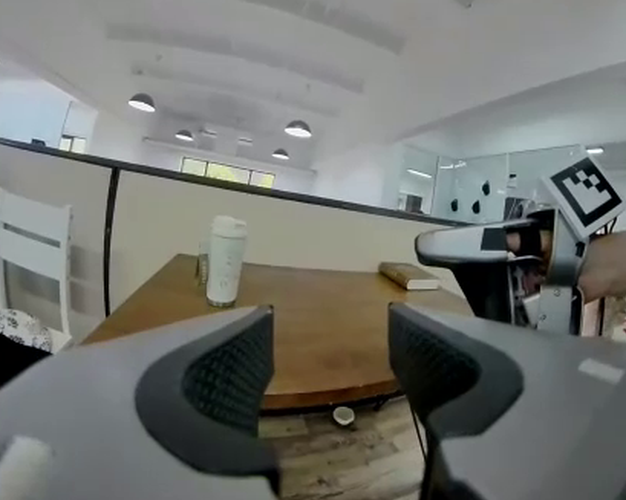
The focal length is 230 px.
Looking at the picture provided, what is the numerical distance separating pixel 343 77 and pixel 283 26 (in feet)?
5.19

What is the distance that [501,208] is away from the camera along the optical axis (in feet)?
10.58

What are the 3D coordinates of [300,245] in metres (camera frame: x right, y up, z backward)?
(-0.049, 0.017, -0.921)

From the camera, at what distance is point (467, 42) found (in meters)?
1.55

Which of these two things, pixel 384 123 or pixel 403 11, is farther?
pixel 384 123

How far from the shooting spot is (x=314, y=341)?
455 mm

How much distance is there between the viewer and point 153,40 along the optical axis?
2730 millimetres

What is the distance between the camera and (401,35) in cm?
231.9

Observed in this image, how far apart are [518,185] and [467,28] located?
2662 mm

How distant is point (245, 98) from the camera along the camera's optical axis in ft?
15.35

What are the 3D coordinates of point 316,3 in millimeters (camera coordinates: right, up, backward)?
(-71, 3286, -2027)

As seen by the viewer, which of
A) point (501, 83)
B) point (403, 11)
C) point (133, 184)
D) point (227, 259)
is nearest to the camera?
point (227, 259)

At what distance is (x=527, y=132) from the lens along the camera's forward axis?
244.6 centimetres

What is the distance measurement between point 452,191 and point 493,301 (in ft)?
16.79

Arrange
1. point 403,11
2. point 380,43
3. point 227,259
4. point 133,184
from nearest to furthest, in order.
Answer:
point 227,259 < point 133,184 < point 403,11 < point 380,43

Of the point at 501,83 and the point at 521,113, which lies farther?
the point at 521,113

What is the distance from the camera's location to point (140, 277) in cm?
80.1

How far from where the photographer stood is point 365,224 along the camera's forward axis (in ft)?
3.18

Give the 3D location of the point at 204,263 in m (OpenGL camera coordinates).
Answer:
(-0.236, -0.036, -0.497)

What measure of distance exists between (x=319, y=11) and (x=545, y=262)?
12.807 feet

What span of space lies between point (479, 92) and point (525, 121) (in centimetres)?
178.6

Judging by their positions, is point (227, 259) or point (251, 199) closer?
point (227, 259)
